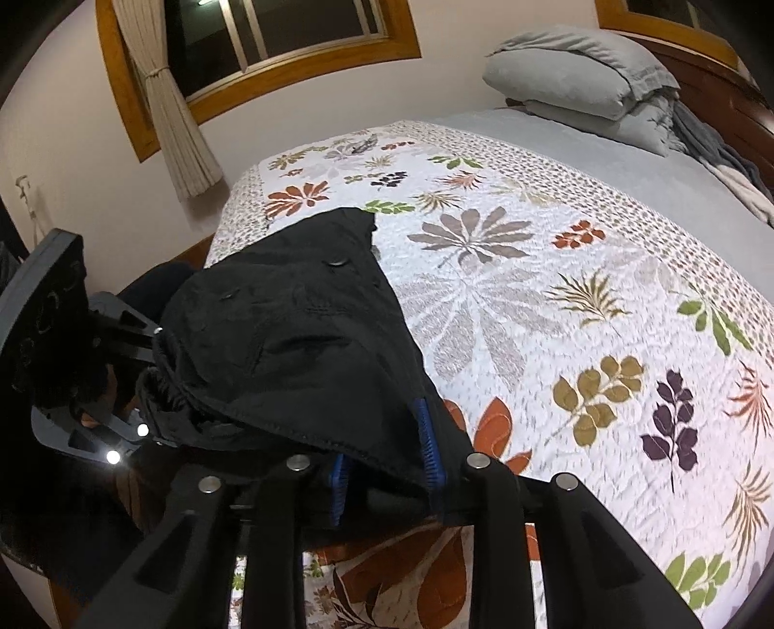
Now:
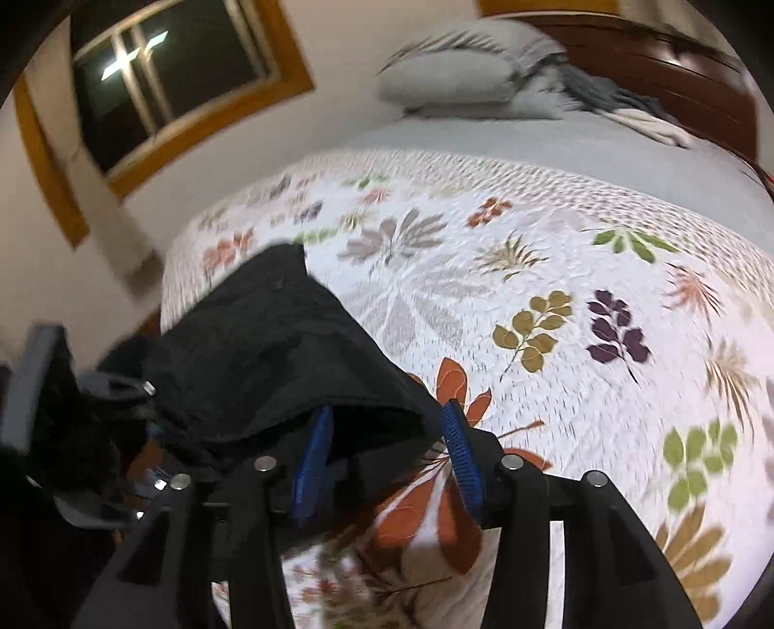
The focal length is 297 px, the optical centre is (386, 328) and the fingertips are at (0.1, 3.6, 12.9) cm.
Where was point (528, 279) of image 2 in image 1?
[606, 332]
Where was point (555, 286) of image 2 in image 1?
[631, 350]
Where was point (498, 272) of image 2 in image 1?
[578, 312]
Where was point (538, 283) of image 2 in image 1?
[615, 340]
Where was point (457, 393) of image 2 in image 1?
[496, 444]
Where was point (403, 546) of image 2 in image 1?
[383, 586]
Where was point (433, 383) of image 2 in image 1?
[474, 423]
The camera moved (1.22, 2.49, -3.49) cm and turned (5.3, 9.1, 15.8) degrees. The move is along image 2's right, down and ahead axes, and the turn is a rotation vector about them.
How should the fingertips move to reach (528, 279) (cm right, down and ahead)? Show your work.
Same point in image 1: (606, 332)
Lens distortion: too large to triangulate
Depth by eye ≈ 27.5 cm
Right of the camera ≈ 14.5 cm
Down from the camera ≈ -5.0 cm
Offset = (right, down, depth) − fingertips = (14.5, -5.0, 27.5) − (0.1, 3.6, 12.9) = (14.4, -8.6, 14.6) cm
Between the fingers? no
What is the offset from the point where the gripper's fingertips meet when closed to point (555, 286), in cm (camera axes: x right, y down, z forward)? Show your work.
Same point in image 1: (631, 350)
Lens distortion: too large to triangulate
Depth by eye ≈ 25.7 cm
Right of the camera ≈ 16.6 cm
Down from the camera ≈ -4.2 cm
Offset = (right, down, depth) − fingertips = (16.6, -4.2, 25.7) − (0.1, 3.6, 12.9) = (16.5, -7.8, 12.8) cm
Between the fingers? no
